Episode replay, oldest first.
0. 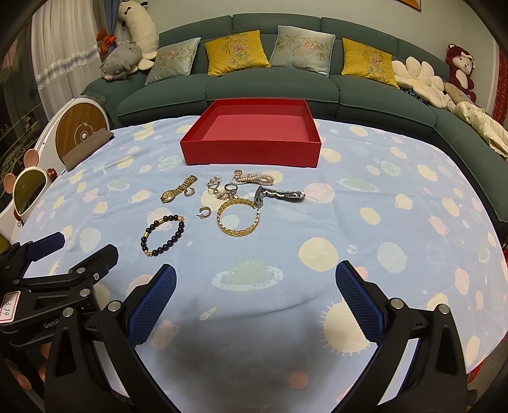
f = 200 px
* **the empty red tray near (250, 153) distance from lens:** 31.4 centimeters
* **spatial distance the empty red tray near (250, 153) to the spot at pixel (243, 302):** 22.8 centimeters
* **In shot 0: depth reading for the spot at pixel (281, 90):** 85.4 centimeters
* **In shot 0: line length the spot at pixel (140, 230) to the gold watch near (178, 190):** 9.1 centimeters
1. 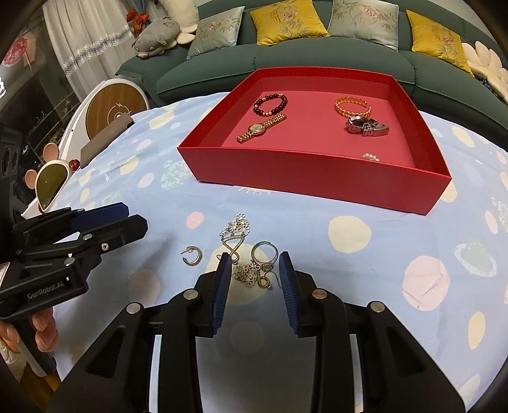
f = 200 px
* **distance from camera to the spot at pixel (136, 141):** 34.5 centimeters
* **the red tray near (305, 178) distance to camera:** 14.9 centimeters
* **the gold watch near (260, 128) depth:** 23.6 centimeters
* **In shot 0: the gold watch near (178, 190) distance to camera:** 30.0 centimeters
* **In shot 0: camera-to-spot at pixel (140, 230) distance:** 24.7 centimeters
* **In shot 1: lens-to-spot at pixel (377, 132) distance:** 18.9 centimeters
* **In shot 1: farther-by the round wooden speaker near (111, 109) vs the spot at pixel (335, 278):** 68.8 centimeters
